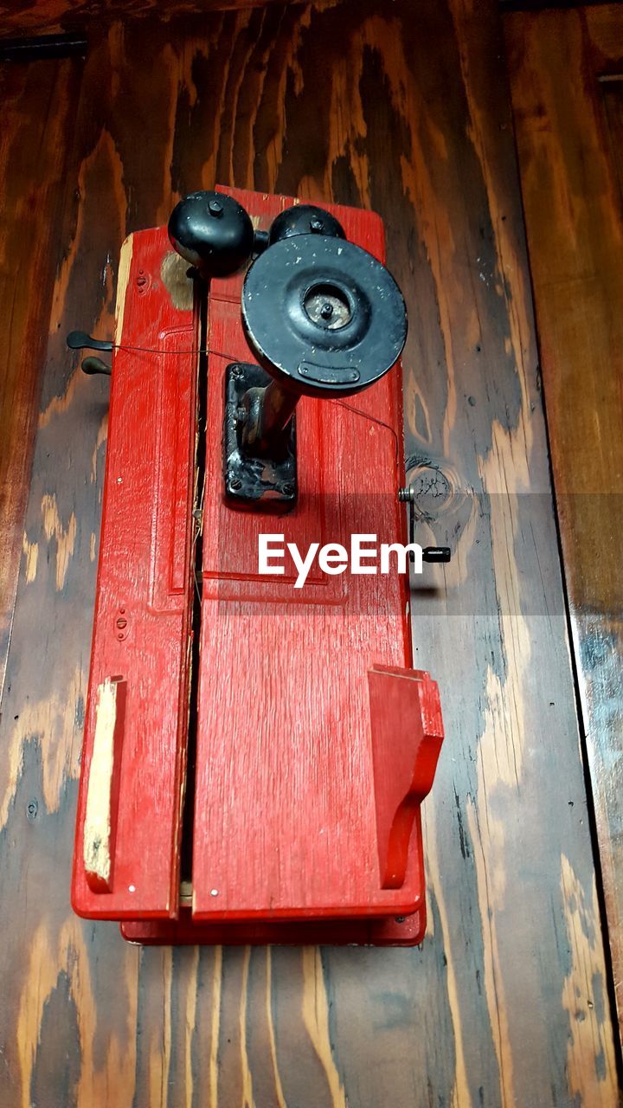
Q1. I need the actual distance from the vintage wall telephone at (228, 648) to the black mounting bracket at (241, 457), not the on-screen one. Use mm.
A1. It's about 128 mm.

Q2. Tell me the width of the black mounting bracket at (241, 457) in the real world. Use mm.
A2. Approximately 47 mm.

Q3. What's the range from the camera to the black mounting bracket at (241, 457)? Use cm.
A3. About 81.1 cm.

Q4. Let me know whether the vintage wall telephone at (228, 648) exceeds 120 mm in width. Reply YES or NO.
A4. YES

